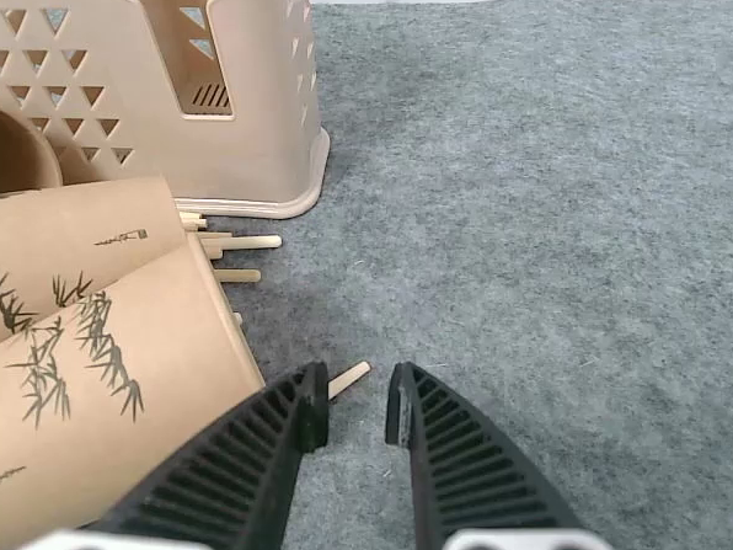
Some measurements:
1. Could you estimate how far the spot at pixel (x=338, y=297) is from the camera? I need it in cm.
23.8 centimetres
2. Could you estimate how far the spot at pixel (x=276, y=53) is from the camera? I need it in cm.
21.1 centimetres
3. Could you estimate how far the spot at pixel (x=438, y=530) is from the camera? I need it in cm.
8.0 centimetres
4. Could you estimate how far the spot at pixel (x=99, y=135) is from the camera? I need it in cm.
24.4 centimetres
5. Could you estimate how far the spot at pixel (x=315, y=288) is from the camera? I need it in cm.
24.2 centimetres
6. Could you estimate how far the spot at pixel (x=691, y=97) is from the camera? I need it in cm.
31.6 centimetres
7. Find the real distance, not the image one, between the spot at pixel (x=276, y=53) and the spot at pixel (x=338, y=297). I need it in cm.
10.0 centimetres
